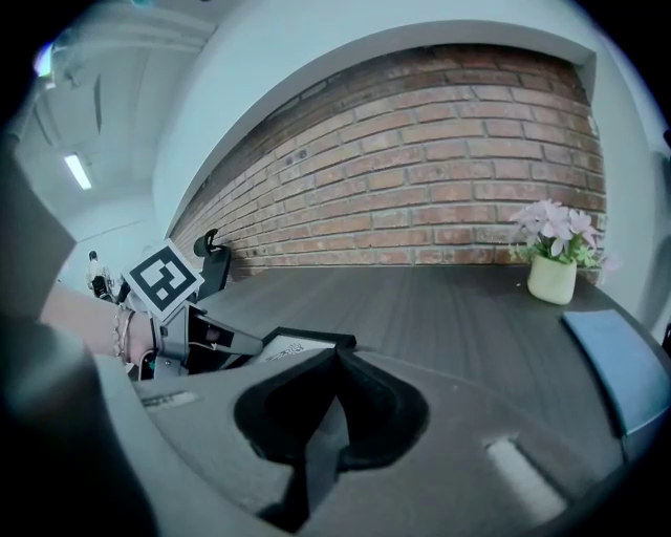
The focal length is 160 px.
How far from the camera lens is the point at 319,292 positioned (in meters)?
0.410

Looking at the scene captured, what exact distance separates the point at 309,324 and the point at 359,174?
0.453 metres

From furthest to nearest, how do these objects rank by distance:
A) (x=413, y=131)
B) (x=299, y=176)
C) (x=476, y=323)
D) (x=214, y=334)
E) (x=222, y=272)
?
(x=222, y=272) > (x=299, y=176) > (x=413, y=131) > (x=476, y=323) > (x=214, y=334)

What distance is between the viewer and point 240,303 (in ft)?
1.379

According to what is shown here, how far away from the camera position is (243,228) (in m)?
0.829

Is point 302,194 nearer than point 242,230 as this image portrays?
Yes

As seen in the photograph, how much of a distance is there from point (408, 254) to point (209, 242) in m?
1.175

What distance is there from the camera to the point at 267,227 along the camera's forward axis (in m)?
0.726

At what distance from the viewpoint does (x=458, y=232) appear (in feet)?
1.221

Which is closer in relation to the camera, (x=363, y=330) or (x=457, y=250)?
(x=363, y=330)

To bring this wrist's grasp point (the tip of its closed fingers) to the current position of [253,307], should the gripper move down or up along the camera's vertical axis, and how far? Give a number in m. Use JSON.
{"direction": "down", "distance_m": 0.052}

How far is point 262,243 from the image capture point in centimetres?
78.6

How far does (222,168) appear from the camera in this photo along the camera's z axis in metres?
0.772

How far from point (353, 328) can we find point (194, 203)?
5.908ft

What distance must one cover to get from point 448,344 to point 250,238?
0.956 m

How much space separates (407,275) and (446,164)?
327mm

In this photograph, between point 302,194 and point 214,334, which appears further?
point 302,194

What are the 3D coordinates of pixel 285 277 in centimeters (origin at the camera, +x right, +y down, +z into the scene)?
(-19.3, 3.5, 58.5)

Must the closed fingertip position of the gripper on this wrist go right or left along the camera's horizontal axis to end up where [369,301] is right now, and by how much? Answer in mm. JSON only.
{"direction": "right", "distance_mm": 77}

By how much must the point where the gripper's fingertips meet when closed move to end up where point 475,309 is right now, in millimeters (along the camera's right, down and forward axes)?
(247, 19, 109)

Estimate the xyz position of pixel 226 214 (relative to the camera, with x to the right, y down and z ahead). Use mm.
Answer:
(-717, -353, 886)

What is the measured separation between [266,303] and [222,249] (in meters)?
0.734

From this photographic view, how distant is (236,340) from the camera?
16.7 centimetres

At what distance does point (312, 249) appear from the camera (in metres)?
0.637

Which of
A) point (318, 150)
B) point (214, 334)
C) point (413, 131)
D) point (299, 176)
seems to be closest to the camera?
point (214, 334)

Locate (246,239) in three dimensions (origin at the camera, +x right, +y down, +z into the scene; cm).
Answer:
(-52.5, -16.8, 84.8)

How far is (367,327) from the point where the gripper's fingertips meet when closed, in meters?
0.158
